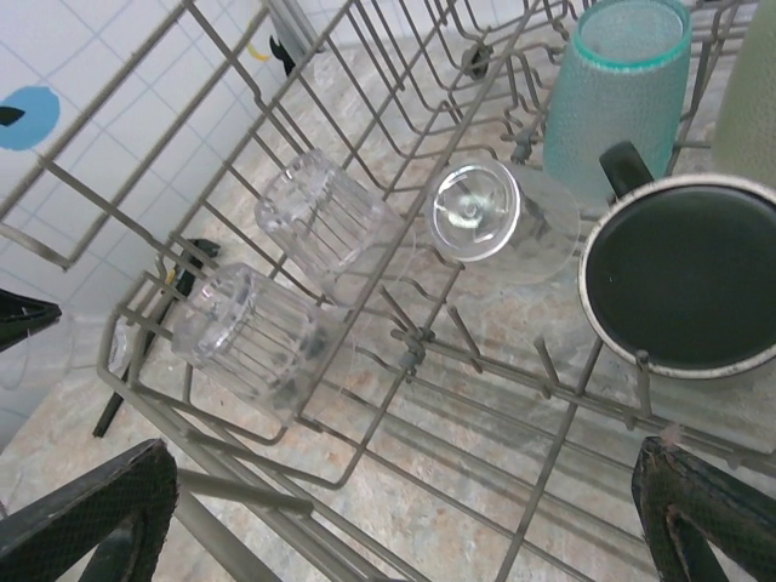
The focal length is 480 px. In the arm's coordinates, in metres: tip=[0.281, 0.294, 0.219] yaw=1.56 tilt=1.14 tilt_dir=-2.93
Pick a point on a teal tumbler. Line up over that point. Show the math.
Teal tumbler: pixel (621, 85)
Spot straight below the gripper: (578, 570)
Error right in the picture ≈ 0.085 m
Error up in the picture ≈ 0.188 m
Picture right, in the arm's axes = (cos(yaw), sin(yaw)) = (cos(1.56), sin(1.56)) = (0.011, 1.000)
Picture up, in the arm's axes = (-sin(yaw), cos(yaw)) = (-1.000, 0.011)
Move = error right × picture right + error up × picture up = 0.085 × (0.011, 1.000) + 0.188 × (-1.000, 0.011) = (-0.187, 0.087) m
New position = tip + move = (0.281, 0.294) + (-0.187, 0.087) = (0.094, 0.381) m
Length of the move = √((-0.187)² + 0.087²) = 0.206 m
Lined up before the move (within 0.02 m)? 0.206 ≥ 0.02, so no
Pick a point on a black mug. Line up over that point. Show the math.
Black mug: pixel (677, 266)
Spot straight below the gripper: (578, 570)
Error right in the picture ≈ 0.076 m
Error up in the picture ≈ 0.088 m
Picture right, in the arm's axes = (cos(yaw), sin(yaw)) = (cos(1.56), sin(1.56)) = (0.011, 1.000)
Picture up, in the arm's axes = (-sin(yaw), cos(yaw)) = (-1.000, 0.011)
Move = error right × picture right + error up × picture up = 0.076 × (0.011, 1.000) + 0.088 × (-1.000, 0.011) = (-0.087, 0.077) m
New position = tip + move = (0.281, 0.294) + (-0.087, 0.077) = (0.194, 0.371) m
Length of the move = √((-0.087)² + 0.077²) = 0.116 m
Lined up before the move (within 0.02 m)? 0.116 ≥ 0.02, so no
